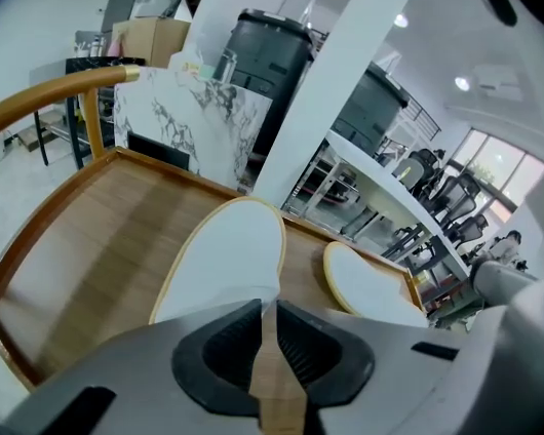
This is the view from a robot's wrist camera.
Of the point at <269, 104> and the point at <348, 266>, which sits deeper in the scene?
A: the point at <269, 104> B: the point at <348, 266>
A
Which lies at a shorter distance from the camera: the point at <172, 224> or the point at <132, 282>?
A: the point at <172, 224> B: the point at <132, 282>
B
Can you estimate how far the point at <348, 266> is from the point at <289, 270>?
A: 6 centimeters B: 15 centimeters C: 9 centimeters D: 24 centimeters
C
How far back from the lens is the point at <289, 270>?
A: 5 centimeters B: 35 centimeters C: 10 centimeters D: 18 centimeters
D
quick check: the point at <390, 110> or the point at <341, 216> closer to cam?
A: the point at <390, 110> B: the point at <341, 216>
A
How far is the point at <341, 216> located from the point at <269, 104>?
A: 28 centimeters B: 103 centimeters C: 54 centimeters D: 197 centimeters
B
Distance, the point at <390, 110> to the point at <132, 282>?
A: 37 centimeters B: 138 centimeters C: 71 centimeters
B
